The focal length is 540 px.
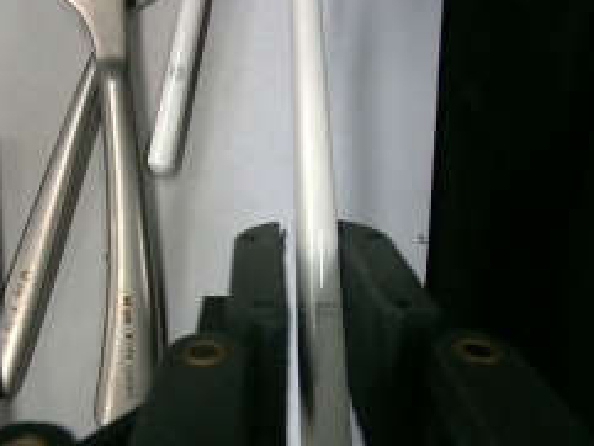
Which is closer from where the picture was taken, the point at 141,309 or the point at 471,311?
the point at 141,309

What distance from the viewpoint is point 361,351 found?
8.5cm

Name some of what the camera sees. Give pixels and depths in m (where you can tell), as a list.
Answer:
- steel knife (117, 181): 0.160 m
- shorter white chopstick (183, 55): 0.175 m
- fork (38, 277): 0.156 m
- long white chopstick (309, 119)

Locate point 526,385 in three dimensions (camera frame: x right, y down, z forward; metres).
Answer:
(0.027, 0.019, 0.064)

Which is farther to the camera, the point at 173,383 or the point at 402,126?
the point at 402,126

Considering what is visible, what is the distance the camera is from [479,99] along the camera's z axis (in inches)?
8.96

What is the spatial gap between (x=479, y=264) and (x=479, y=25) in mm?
107

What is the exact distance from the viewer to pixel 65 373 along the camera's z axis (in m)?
0.152

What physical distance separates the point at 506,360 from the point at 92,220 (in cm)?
13.3

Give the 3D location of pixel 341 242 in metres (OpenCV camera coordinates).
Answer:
(0.008, 0.004, 0.100)

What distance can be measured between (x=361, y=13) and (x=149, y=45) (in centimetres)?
7.3

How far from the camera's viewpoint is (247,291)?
83 mm

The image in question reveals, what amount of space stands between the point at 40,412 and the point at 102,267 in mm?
45

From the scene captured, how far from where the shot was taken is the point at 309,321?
9.3cm

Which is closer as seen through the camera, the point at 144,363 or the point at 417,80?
the point at 144,363

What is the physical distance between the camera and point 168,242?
0.535ft

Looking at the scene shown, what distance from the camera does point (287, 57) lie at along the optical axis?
0.592 feet

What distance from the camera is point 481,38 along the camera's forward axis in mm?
238
